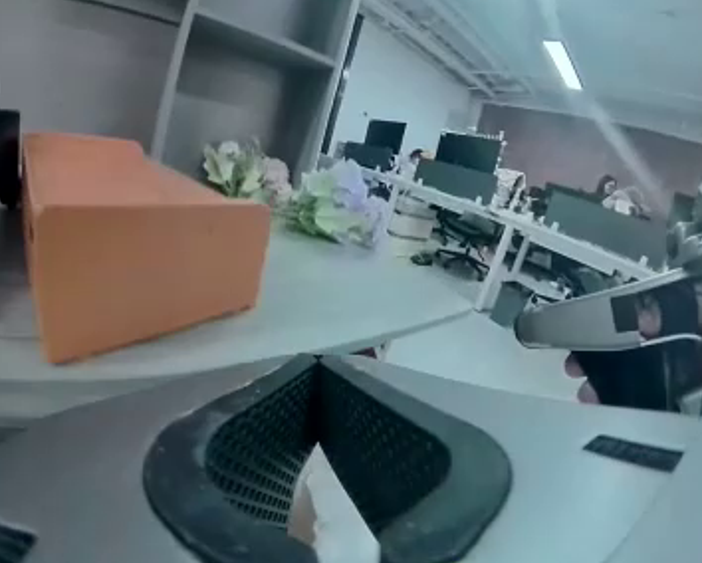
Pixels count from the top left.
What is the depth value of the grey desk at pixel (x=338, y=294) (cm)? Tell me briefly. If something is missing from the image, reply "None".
Roughly 29 cm from the viewpoint.

